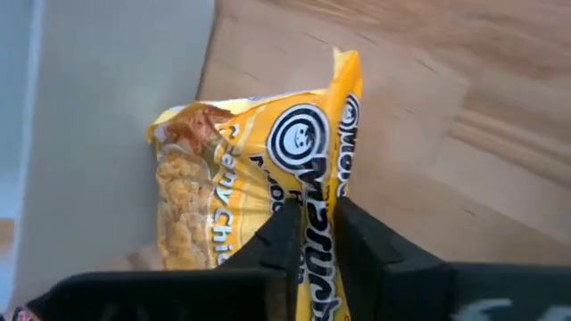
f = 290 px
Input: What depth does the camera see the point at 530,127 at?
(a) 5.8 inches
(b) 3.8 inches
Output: b
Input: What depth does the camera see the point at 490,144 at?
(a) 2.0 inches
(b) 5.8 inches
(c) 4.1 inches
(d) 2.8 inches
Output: c
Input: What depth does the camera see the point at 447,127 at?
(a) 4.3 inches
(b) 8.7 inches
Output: a
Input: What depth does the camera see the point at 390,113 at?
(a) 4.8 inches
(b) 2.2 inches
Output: a
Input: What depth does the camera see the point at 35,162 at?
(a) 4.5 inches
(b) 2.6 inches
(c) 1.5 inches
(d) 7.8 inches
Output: a
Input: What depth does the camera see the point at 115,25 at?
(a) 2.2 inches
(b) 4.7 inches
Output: b
